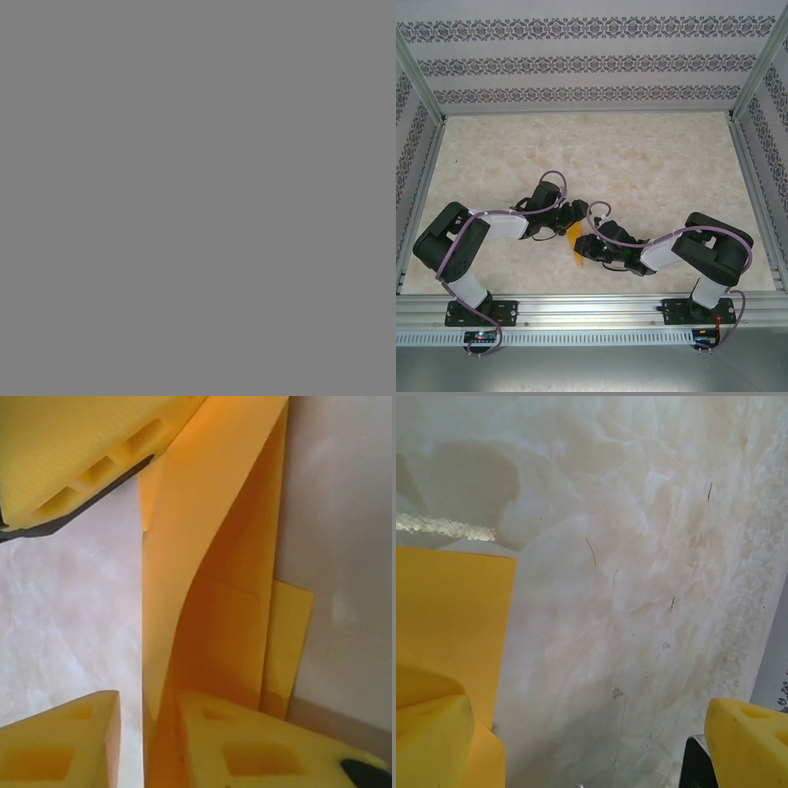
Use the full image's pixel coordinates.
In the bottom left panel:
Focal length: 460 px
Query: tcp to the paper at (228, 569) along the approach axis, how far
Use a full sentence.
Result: The fingertips would come level with the paper at (228, 569) after a forward move of 0.009 metres.
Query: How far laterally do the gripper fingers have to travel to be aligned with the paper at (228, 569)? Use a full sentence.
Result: The lateral shift required before the jaws line up with the paper at (228, 569) is 0.015 metres right.
